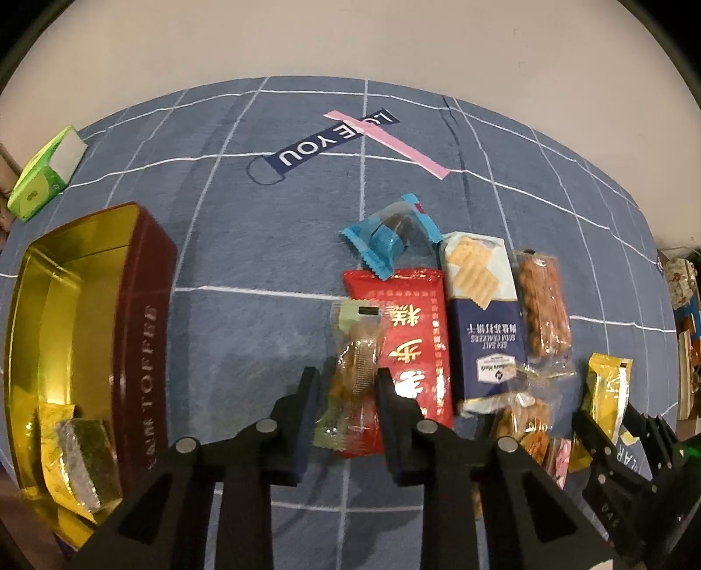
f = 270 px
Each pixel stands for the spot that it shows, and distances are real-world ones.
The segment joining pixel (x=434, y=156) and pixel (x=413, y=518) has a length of 27.9cm.
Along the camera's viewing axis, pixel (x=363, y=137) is 21.0cm out.
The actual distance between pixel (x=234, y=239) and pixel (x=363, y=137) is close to 14.6cm.
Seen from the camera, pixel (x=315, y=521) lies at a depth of 11.6cm.
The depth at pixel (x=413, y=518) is 11.9cm.
